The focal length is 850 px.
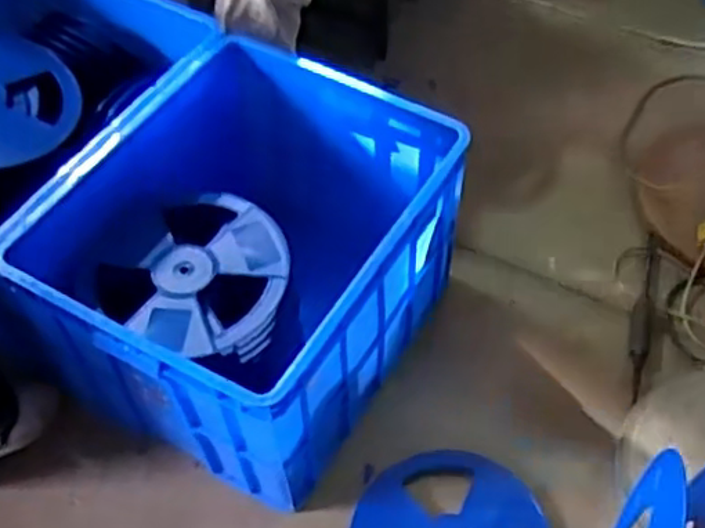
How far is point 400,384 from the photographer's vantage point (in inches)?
57.30

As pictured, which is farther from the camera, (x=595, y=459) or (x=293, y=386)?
(x=595, y=459)

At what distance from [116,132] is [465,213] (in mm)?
646

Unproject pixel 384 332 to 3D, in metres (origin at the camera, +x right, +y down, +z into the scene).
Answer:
(0.052, 0.108, 1.347)

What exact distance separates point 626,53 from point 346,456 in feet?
3.633

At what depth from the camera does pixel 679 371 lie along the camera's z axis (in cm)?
145.9

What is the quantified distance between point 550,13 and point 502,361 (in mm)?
935

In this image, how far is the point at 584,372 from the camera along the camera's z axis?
1451mm

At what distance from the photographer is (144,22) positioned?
151.7cm

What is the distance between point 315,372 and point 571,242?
0.700 meters

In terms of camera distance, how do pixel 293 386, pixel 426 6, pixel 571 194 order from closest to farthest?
pixel 293 386
pixel 571 194
pixel 426 6

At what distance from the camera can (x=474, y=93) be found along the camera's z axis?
6.190 ft

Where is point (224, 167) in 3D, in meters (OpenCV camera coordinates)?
(-0.223, -0.167, 1.535)

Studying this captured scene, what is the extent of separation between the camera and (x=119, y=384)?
1.303 metres

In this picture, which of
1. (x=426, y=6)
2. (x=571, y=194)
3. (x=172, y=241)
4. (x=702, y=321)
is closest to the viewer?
(x=172, y=241)

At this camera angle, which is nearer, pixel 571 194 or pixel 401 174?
pixel 401 174

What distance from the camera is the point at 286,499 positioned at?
4.283 feet

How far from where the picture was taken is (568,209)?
166.7cm

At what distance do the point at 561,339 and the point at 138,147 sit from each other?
77.9 cm

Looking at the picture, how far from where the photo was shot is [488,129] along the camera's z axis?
1805mm

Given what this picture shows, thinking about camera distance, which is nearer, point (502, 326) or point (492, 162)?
point (502, 326)

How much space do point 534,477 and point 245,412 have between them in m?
0.532

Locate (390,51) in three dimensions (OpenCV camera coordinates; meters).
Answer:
(0.088, -0.476, 1.956)
